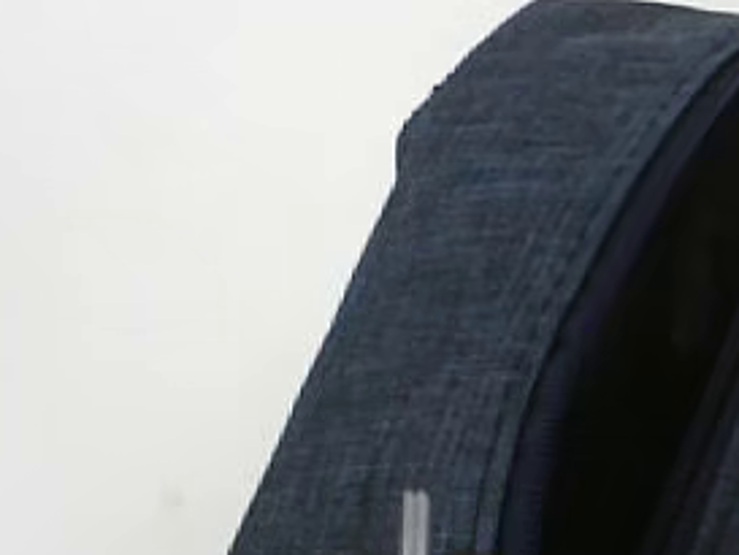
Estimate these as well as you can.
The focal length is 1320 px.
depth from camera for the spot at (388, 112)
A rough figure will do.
Somewhere near 53 centimetres.
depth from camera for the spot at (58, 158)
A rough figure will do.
Somewhere near 60 centimetres.
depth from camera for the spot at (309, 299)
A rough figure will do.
Somewhere near 49 centimetres.
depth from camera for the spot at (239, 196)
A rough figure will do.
Somewhere near 54 centimetres.
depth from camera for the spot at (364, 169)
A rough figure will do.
Somewhere near 52 centimetres.
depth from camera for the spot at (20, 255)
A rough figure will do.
Somewhere near 57 centimetres.
